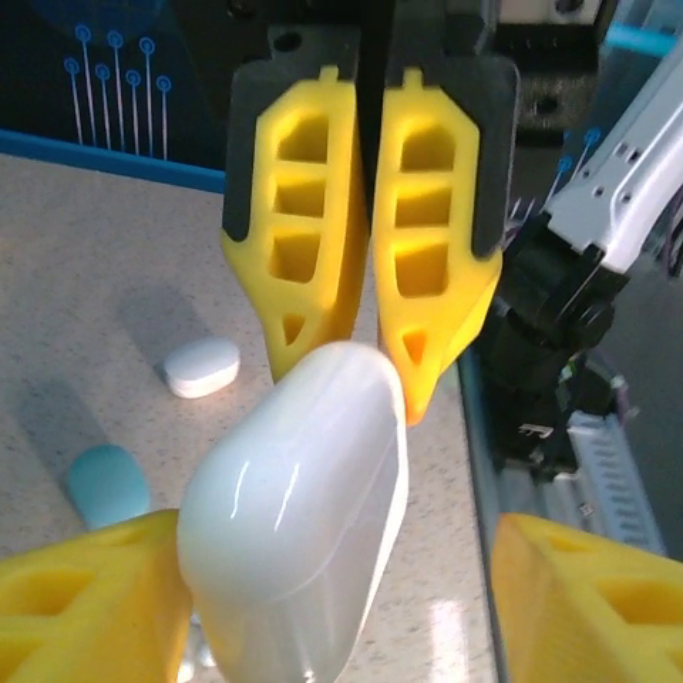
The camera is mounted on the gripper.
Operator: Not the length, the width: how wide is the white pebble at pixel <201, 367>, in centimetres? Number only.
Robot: 4.4
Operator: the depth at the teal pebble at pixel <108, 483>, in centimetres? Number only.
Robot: 33.3
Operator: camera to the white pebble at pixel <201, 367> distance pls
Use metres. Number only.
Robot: 0.417
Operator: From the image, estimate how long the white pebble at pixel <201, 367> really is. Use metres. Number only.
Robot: 0.062
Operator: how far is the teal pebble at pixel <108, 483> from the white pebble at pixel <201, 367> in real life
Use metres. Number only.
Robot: 0.112
